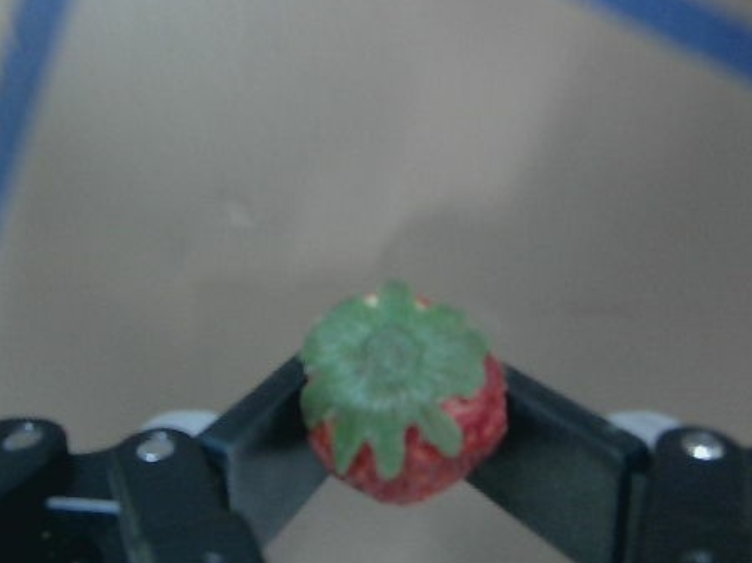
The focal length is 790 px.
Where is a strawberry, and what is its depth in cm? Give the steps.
Location: (402, 402)
Edge pixels: (340, 304), (454, 481)
Size in pixels = sqrt((454 - 340)**2 + (481 - 304)**2) = 211 px
Physical size ~ 3.4 cm
Distance = focal length * physical size / size in pixels = 790 * 3.4 / 211 = 12.7 cm
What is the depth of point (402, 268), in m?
0.160
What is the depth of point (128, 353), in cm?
16.7
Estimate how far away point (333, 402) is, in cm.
12.2
